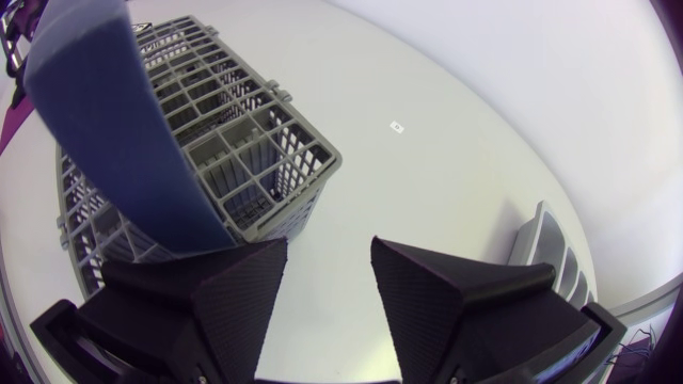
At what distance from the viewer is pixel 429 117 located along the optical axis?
0.34 meters

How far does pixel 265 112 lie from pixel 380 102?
9.21 inches

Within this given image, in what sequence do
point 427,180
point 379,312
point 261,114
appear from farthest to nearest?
point 427,180
point 379,312
point 261,114

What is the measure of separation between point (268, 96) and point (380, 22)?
0.48 m

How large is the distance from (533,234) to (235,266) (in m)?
0.32

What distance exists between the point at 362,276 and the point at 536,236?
22.3 centimetres

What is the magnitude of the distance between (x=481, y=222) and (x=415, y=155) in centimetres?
12.8

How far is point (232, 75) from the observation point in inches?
5.55

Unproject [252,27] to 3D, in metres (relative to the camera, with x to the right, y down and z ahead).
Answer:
(-0.148, -0.286, 0.372)

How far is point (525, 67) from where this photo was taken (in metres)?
0.33

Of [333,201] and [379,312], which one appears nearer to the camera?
[379,312]

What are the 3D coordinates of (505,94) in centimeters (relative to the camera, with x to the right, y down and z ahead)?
(37.2, -18.3, 39.9)

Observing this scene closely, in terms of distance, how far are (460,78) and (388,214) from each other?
397 millimetres

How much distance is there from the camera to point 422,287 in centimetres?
6.9

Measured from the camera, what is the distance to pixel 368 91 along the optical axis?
338 millimetres

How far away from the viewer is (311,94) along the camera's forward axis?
1.012 feet

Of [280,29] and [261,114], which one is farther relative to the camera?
[280,29]

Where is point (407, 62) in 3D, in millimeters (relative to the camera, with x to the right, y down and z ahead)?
(146, -227, 414)

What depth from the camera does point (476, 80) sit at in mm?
427

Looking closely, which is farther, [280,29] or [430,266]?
[280,29]

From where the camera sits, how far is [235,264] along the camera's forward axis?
2.85 inches

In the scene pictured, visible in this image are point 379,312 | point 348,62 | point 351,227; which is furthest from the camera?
point 348,62

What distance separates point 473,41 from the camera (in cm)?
37.4
